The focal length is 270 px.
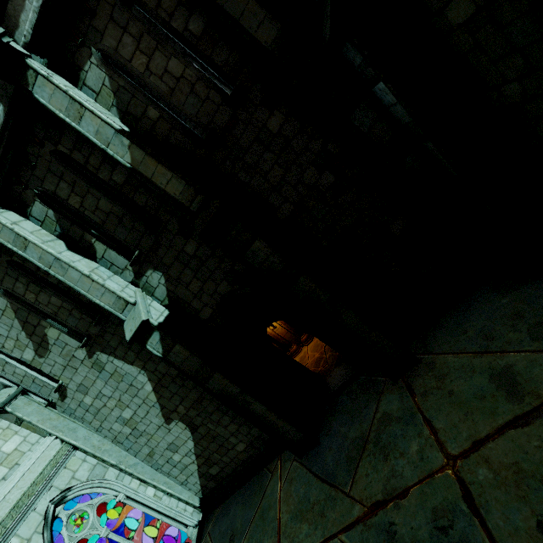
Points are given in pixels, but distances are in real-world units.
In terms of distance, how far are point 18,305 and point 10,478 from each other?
4436 mm

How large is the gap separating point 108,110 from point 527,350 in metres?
8.58

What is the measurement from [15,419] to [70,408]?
1329 millimetres

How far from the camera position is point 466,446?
410 cm

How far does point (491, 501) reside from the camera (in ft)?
11.5

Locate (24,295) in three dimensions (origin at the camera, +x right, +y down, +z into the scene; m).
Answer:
(-6.46, 0.63, 7.09)

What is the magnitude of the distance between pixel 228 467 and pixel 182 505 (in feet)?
7.29

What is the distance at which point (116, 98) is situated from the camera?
17.6ft

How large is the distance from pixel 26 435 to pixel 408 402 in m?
10.4

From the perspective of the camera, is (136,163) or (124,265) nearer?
(136,163)

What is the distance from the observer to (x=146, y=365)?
7578 millimetres

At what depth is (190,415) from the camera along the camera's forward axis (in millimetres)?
7992

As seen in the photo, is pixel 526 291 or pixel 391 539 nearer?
pixel 391 539

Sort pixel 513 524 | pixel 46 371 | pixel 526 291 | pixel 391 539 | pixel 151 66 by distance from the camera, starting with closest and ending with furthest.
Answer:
pixel 513 524 → pixel 391 539 → pixel 526 291 → pixel 151 66 → pixel 46 371

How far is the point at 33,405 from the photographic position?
8195 mm

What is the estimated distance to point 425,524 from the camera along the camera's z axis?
12.9ft

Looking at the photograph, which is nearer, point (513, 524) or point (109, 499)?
point (513, 524)

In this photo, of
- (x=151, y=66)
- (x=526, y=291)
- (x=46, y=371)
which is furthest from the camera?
(x=46, y=371)

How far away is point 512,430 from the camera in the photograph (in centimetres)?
376

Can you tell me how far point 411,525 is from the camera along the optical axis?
13.4ft

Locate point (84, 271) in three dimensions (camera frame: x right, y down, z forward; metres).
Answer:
(-4.29, -0.01, 6.23)

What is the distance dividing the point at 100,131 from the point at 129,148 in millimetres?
583

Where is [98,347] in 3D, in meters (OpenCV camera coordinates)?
(-4.81, 2.12, 7.57)
